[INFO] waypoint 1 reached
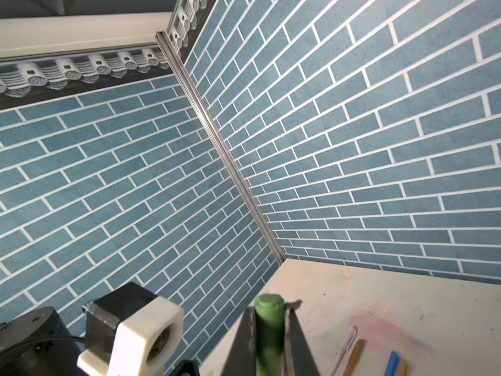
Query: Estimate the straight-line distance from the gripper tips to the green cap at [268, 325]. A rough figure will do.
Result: 1 centimetre
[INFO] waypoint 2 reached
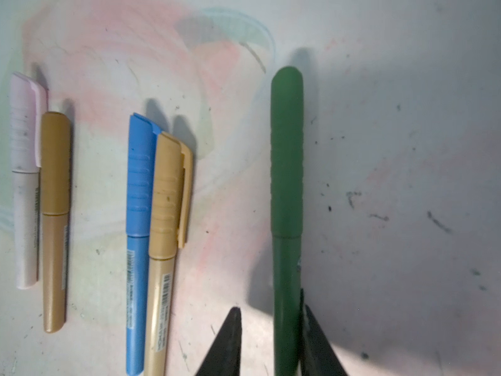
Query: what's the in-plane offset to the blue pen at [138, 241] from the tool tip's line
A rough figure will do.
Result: left 7 centimetres; up 2 centimetres
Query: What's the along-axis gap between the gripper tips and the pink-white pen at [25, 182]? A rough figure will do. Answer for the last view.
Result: 7 centimetres
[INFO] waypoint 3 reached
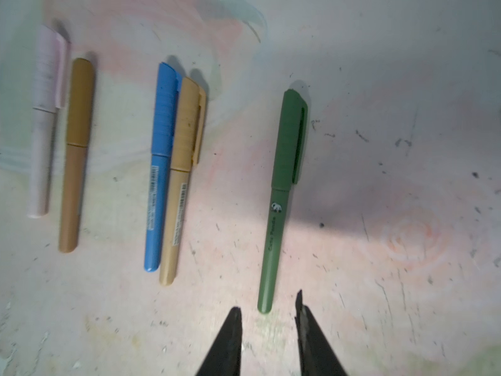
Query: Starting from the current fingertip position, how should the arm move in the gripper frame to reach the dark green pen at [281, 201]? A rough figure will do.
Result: right 1 centimetre; up 2 centimetres; forward 6 centimetres
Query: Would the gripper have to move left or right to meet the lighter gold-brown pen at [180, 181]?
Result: left
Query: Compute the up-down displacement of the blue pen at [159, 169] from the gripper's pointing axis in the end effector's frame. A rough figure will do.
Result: up 4 centimetres
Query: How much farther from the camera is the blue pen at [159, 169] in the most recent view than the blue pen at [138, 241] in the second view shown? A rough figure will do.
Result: 4 centimetres
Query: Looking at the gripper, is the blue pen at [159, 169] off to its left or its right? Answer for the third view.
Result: left
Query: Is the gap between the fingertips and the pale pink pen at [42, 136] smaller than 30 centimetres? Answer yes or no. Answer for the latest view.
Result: yes
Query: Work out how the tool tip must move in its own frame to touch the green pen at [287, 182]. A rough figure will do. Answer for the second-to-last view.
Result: right 1 centimetre; up 5 centimetres; forward 2 centimetres
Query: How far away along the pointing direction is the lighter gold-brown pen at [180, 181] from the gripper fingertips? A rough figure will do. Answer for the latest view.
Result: 7 centimetres
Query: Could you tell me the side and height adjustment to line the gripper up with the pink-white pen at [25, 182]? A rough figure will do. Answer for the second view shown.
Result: left 16 centimetres; up 3 centimetres
